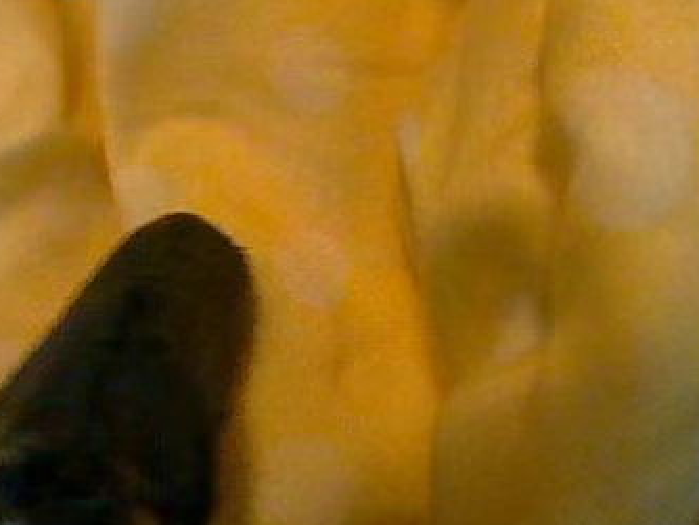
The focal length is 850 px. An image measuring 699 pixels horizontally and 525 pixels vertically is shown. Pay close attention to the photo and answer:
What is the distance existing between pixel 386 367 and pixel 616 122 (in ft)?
0.164

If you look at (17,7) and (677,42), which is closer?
(677,42)

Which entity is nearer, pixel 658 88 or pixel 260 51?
pixel 658 88

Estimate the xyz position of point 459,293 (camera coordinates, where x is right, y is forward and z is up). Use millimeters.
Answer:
(11, 87, -3)

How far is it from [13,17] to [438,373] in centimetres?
8.0

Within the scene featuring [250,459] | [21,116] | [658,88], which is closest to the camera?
[658,88]

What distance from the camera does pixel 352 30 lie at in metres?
0.119

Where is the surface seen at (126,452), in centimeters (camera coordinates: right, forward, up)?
(-1.7, 6.8, -1.4)

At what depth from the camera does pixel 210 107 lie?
0.380 feet

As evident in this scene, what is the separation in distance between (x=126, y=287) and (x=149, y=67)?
0.142ft

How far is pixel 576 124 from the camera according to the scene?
0.213 feet

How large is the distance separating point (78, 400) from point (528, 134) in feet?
0.138

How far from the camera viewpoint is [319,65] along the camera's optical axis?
0.118 m

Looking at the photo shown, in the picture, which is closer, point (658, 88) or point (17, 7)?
point (658, 88)

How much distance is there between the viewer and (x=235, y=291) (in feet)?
0.318

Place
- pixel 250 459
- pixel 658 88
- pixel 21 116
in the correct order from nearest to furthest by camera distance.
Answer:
pixel 658 88 < pixel 250 459 < pixel 21 116

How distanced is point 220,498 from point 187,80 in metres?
0.054

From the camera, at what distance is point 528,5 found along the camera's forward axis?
76 mm

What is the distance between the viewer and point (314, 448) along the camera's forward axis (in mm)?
98

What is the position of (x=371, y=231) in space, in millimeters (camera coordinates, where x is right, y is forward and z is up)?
(3, 113, 4)

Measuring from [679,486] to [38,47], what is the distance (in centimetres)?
10.3

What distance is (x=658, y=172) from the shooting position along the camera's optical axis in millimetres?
62

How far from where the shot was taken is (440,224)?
91 millimetres
